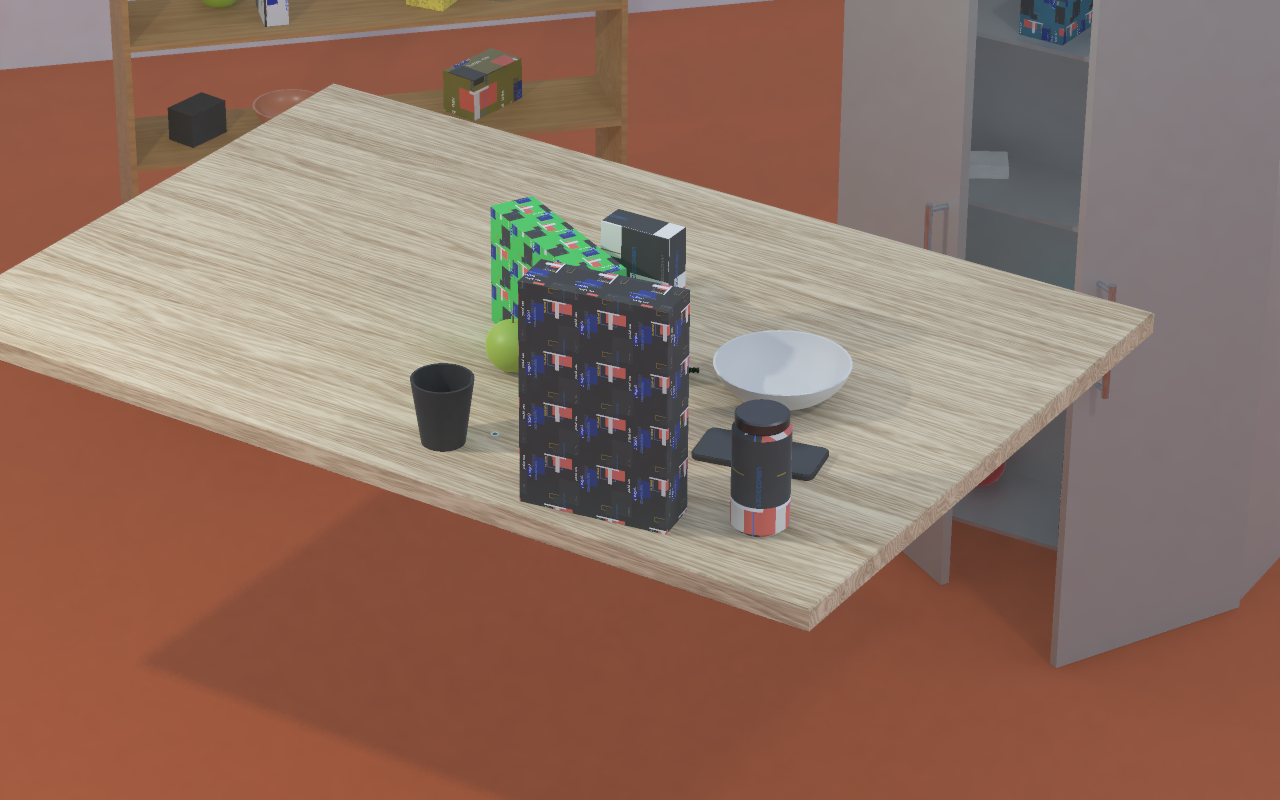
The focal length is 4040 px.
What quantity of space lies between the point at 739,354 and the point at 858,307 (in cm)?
23.5

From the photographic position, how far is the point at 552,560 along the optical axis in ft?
19.269

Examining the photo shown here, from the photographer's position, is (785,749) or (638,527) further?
(785,749)

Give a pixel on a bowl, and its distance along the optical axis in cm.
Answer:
(783, 367), 486.2 cm

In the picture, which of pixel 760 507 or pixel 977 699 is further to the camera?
pixel 977 699

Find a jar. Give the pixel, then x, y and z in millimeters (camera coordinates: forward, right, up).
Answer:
[761, 468], at (4477, 135, -76)

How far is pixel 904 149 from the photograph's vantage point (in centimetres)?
562.8

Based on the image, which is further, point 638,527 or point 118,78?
point 118,78

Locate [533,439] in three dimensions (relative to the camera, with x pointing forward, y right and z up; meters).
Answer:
(4.545, -0.120, -0.044)

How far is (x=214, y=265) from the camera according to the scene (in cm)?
511.2

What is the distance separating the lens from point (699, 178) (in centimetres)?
701.2

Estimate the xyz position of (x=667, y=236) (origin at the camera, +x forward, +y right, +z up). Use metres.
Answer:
(4.786, 0.033, 0.194)

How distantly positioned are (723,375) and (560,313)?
16.07 inches

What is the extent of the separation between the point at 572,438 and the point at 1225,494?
1.443 m

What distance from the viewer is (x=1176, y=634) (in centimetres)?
570.6

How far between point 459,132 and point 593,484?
3.457ft

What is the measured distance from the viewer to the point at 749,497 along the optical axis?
4498 millimetres

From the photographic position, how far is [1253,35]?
5307mm

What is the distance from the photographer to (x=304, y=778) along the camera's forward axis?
17.627 feet
